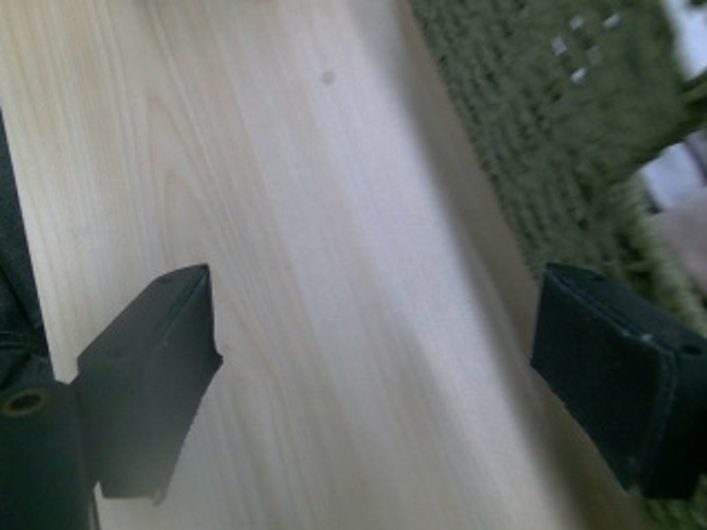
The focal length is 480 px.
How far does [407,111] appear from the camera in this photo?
20.9 cm

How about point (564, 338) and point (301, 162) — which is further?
point (301, 162)

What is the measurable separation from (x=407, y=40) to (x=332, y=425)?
168mm

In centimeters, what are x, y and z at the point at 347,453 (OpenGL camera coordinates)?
(-0.2, -7.1, -18.0)

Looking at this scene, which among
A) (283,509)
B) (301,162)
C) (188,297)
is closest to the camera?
(188,297)

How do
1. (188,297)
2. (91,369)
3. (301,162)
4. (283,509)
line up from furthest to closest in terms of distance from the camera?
(301,162) → (283,509) → (188,297) → (91,369)

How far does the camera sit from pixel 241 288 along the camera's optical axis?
195 mm

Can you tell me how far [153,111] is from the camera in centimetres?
21.5

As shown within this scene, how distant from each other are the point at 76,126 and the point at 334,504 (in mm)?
199

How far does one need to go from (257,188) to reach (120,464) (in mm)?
149

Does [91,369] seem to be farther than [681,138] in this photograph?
No

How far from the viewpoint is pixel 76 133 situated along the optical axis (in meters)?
0.214

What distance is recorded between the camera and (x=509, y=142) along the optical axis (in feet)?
0.557

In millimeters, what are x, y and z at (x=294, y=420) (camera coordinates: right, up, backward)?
(-23, -60, -184)

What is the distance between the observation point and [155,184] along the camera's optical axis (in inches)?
8.15

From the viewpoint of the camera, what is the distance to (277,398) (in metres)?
0.186

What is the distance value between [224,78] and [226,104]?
0.014 m

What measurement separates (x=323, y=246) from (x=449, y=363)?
0.068 meters

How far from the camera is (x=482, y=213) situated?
0.198 metres

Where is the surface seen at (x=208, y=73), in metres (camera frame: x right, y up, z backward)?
(-0.067, 0.088, -0.218)

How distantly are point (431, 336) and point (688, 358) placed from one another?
0.124 m

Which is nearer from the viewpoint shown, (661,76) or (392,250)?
(661,76)

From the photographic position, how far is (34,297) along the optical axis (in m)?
0.299
